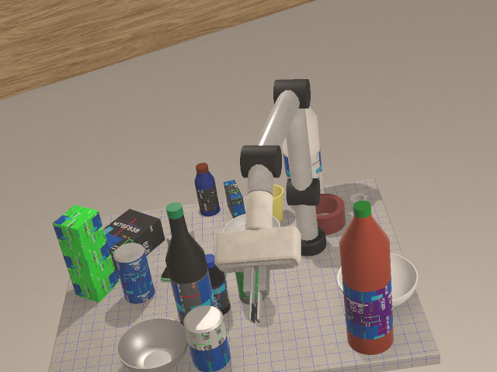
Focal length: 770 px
The can at (134, 273) and the bottle at (206, 191) sit about one foot from each other.
Of the bowl at (153, 345) and the box at (234, 198), the shallower in depth is the bowl.
From the camera's viewpoint, the closer of the bottle at (206, 191) and the spot at (276, 62) is the bottle at (206, 191).
The z-distance from the camera to the can at (134, 273) is five feet.
In this image, the depth of the spot at (51, 221) is roughly twelve feet.
Measured from the camera, the spot at (127, 266) is five feet away.
Between the spot at (210, 297) and the spot at (277, 60), the greater distance from the camera belongs to the spot at (277, 60).
Relative to the camera, the spot at (114, 227) sits at a depth of six feet.
